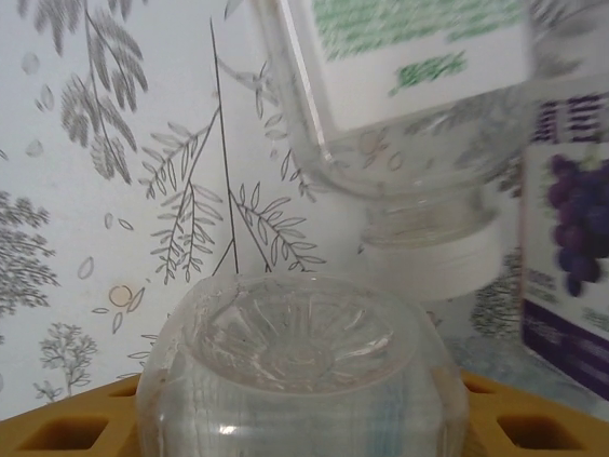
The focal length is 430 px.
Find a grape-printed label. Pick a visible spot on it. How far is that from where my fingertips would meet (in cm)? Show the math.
Where the fingertips would meet: pixel (300, 392), depth ≈ 9.4 cm
Grape-printed label: pixel (583, 162), depth ≈ 12.4 cm
Forward = object depth - fingertip depth = 12.4 - 9.4 = 3.0 cm
Right of the fingertips ≈ 8.3 cm
Down from the fingertips ≈ -5.6 cm
Total distance = √(forward² + right² + down²) = √(3.0² + 8.3² + (-5.6)²) = 10.5 cm
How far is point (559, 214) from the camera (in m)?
0.135
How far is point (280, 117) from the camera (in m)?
0.139
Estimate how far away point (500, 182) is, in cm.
15.4
